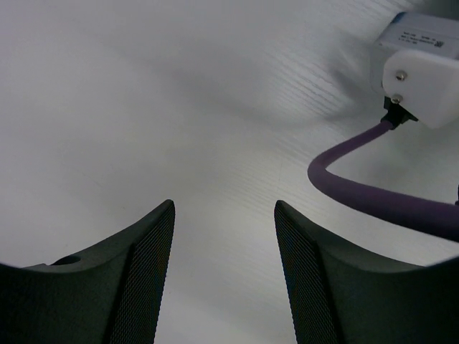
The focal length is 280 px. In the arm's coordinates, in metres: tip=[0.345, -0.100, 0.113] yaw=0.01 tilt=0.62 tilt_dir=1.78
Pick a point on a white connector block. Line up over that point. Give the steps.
White connector block: pixel (423, 68)
Going straight down, the gripper lands at: (243, 165)
Error right in the image ≈ 0.097 m
Error up in the image ≈ 0.073 m
Image right, in the arm's axes = (cos(yaw), sin(yaw)) = (cos(0.01), sin(0.01)) = (1.000, 0.010)
Image up, in the arm's axes = (-sin(yaw), cos(yaw)) = (-0.010, 1.000)
Move = error right × image right + error up × image up = 0.097 × (1.000, 0.010) + 0.073 × (-0.010, 1.000) = (0.096, 0.074) m
Target = tip + move = (0.345, -0.100) + (0.096, 0.074) = (0.441, -0.026) m
Length of the move = √(0.096² + 0.074²) = 0.121 m
Lined up before moving (within 0.02 m)? 0.121 ≥ 0.02, so no
